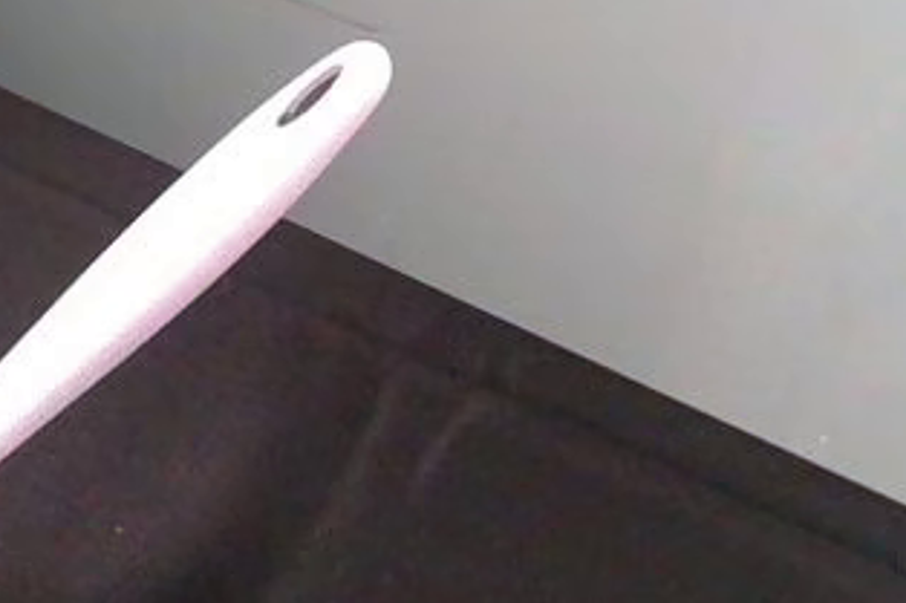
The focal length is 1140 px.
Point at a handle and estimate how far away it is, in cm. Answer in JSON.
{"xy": [238, 191], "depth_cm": 15.3}
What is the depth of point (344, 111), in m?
0.153
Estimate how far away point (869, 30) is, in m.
0.602
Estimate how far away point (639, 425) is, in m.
0.373
